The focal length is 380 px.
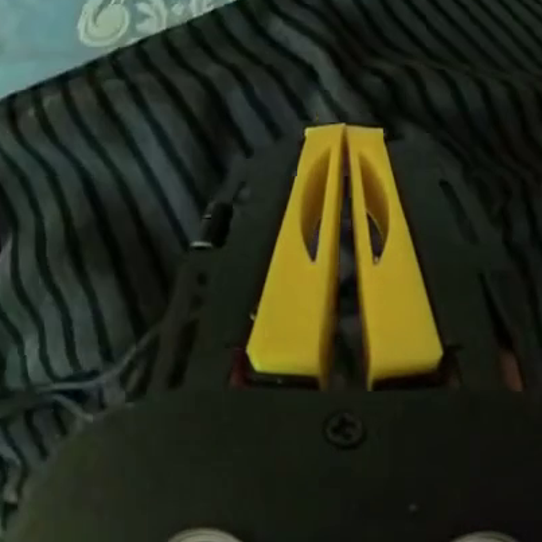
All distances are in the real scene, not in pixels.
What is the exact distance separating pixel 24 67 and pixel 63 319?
0.320 m

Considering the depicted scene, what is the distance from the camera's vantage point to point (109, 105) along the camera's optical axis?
308 mm

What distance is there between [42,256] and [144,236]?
0.091 metres

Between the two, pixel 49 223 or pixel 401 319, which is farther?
pixel 49 223

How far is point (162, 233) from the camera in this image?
29.5 centimetres

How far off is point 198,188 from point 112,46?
9.24 inches

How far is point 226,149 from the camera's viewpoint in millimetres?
301

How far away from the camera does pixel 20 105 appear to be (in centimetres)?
31.4

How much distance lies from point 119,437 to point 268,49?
0.357 metres

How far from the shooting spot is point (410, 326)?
0.071m

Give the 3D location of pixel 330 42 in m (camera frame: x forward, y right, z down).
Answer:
(0.312, 0.052, -0.215)

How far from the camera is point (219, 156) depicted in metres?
0.300

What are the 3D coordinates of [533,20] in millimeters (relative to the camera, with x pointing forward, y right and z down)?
(310, 315, -284)

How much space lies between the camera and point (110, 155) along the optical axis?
0.302m

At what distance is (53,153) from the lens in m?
0.304

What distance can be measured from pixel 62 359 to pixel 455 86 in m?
0.404

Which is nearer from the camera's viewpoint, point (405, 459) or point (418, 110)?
point (405, 459)

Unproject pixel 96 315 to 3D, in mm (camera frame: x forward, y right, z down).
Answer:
(282, -131, 39)

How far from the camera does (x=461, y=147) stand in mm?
298

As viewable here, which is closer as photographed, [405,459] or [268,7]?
[405,459]

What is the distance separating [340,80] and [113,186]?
8.43 inches
